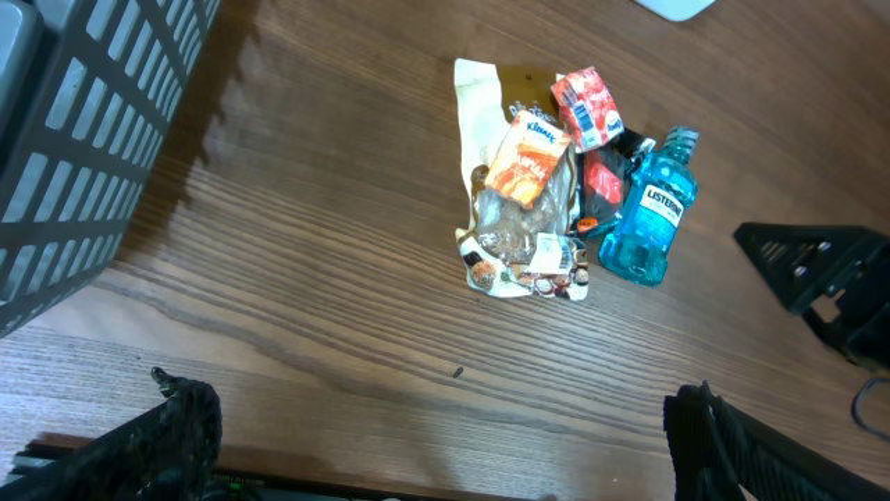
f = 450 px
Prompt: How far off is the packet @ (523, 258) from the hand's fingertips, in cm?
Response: That's about 34.4 cm.

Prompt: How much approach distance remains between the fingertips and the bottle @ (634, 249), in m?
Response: 0.348 m more.

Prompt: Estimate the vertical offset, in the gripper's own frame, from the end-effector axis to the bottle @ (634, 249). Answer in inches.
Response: Move the gripper 5.1 in down.

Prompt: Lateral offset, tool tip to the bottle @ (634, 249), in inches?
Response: Maybe 7.6 in to the right.

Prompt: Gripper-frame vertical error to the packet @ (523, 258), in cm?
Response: The gripper should go 12.3 cm down.

